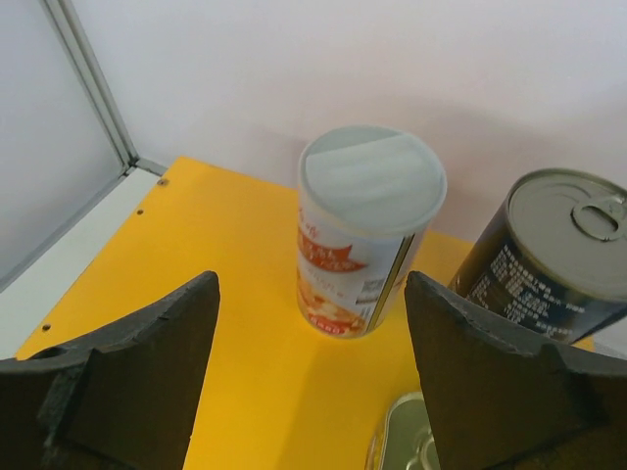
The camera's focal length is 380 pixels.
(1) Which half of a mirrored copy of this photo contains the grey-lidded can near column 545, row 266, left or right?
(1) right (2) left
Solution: 2
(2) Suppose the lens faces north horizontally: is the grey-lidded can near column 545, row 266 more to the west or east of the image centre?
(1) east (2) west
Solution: 1
